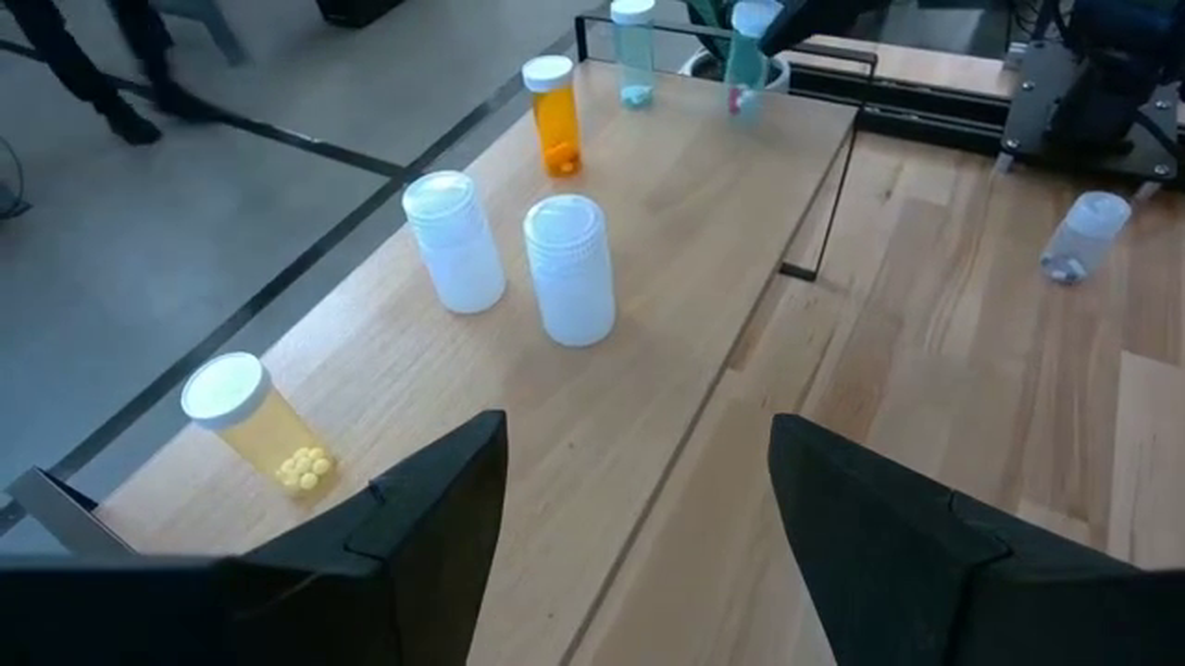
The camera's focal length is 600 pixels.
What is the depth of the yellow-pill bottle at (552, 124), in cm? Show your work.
Physical size ~ 6.4 cm
Edge pixels: (546, 56), (557, 175)
Size in the image = sqrt((557 - 546)**2 + (175 - 56)**2) = 120 px
Depth = focal length * physical size / size in the image = 600 * 6.4 / 120 = 32.0 cm
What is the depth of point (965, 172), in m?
0.55
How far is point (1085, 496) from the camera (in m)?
0.35
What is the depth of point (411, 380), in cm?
26.7
